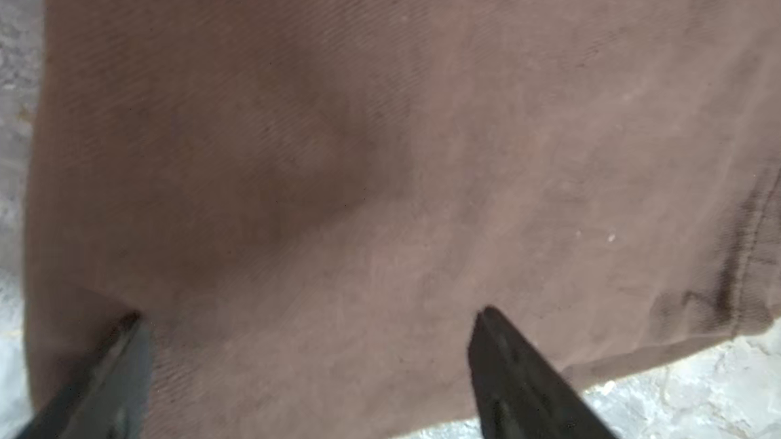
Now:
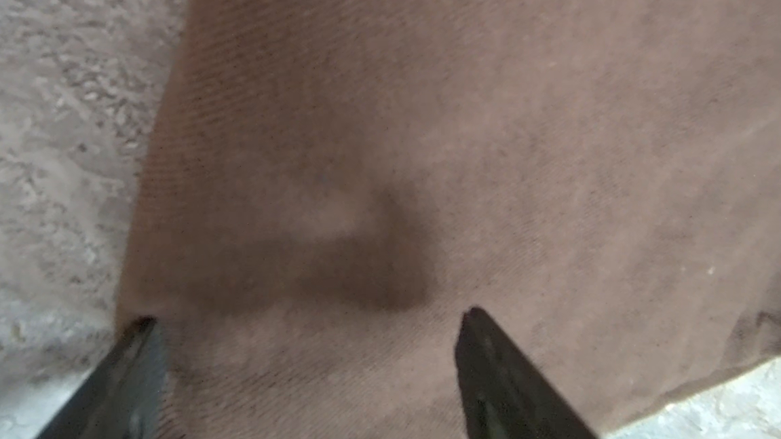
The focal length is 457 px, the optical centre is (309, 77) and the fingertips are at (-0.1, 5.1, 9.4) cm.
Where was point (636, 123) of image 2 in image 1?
[505, 84]
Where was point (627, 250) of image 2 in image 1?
[515, 209]
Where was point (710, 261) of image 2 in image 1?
[610, 228]
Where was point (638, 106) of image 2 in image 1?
[505, 67]
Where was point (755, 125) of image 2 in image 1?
[631, 92]
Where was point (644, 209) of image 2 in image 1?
[527, 169]
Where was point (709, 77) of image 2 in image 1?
[574, 42]
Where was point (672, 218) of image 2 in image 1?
[561, 182]
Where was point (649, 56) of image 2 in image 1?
[508, 19]
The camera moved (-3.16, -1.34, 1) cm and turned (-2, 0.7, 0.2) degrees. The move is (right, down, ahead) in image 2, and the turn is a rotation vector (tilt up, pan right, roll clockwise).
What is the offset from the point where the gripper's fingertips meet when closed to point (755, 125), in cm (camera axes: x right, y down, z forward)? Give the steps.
In image 1: (631, 92)
Lens distortion: small
Corrected for the turn = (631, 92) rotated by (2, -0.7, -0.2) degrees = (623, 75)
Disparity in x = 623 − 755 = -132 px
Pixels from centre = 623 − 309 = 314 px
Depth = (focal length × move right − pixels from centre × move ahead) / disparity = (457 × (-3.16) − 314 × 1) / (-132) = (-1444.12 − 314) / (-132) = -1758.12 / (-132) = 13.3 cm
Right of the camera = (x − centre x) × depth / focal length = (755 − 309) × 13.3 / 457 = 13.0 cm
Down from the camera = (y − centre y) × depth / focal length = (125 − 77) × 13.3 / 457 = 1.4 cm
From the fingertips = (right, down, depth) − fingertips = (13.0, 1.4, 13.3) − (-0.1, 5.1, 9.4) = (13.1, -3.7, 3.9) cm
Is that point where the fingertips would close? no
